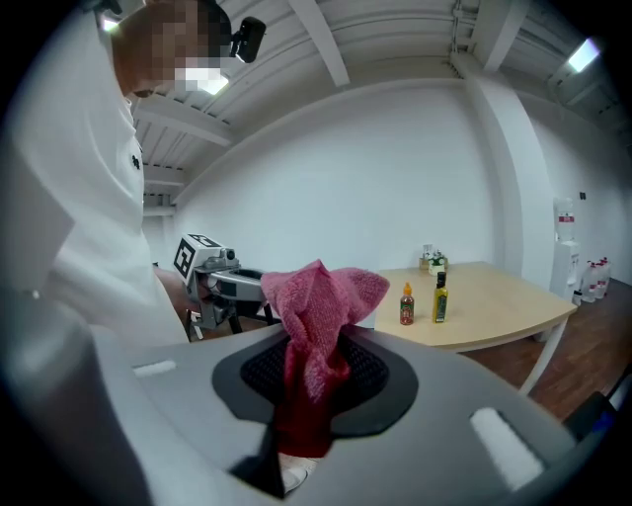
Depth of the surface at (260, 123) from the viewer?
a. 259 cm b. 157 cm c. 95 cm d. 58 cm
Answer: b
i need the depth for the surface at (201, 182)
a. 413 cm b. 235 cm c. 134 cm
Answer: b
240 cm — is the surface at (265, 174) closer than that to the camera?
a. No b. Yes
Answer: b
How far away does the surface at (347, 113) sit from the point where this was shot?
a. 122 cm b. 230 cm
Answer: a
Has the surface at (316, 198) got more than 270 cm of space between it and the camera?
a. Yes b. No
Answer: b
What is the true 3D distance from the surface at (347, 113) to the surface at (265, 174)?
a. 200 cm b. 119 cm c. 335 cm
Answer: b
Find the depth of the surface at (334, 248).
a. 463 cm b. 263 cm c. 149 cm d. 815 cm
Answer: c
How far does the surface at (316, 198) sit from the surface at (435, 204)?
a. 113 cm b. 14 cm c. 28 cm d. 57 cm
Answer: a
